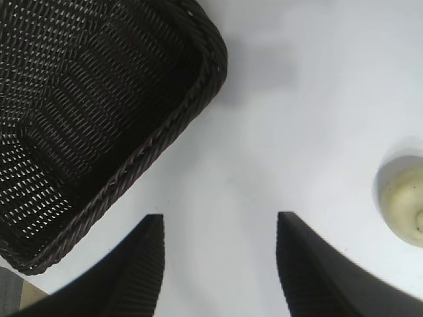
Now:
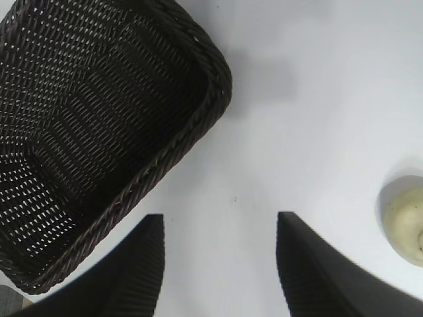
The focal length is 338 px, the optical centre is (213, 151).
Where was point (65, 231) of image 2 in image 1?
[60, 213]
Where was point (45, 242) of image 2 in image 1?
[41, 223]
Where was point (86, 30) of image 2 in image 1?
[76, 5]
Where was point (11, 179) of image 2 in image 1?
[4, 161]
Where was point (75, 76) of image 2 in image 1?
[66, 55]
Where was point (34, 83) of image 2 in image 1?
[23, 62]
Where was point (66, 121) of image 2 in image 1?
[58, 102]
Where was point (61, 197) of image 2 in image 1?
[56, 178]
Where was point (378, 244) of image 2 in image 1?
[375, 224]
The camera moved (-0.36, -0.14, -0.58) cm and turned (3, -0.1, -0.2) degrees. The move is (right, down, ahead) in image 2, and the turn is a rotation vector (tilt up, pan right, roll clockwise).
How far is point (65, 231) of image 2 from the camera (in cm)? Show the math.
Same point in image 1: (60, 213)
Lens distortion: small
Corrected for the turn = (60, 213) rotated by (-3, 0.1, 0.2) degrees = (59, 231)
Parallax in x = 59 − 65 = -6 px, too small to triangulate
Depth ≈ 34.2 cm
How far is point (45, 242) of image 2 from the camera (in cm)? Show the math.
Same point in image 1: (41, 223)
Lens distortion: small
Corrected for the turn = (41, 223) rotated by (-3, 0.1, 0.2) degrees = (39, 241)
Parallax in x = 39 − 45 = -6 px, too small to triangulate
Depth ≈ 32.6 cm
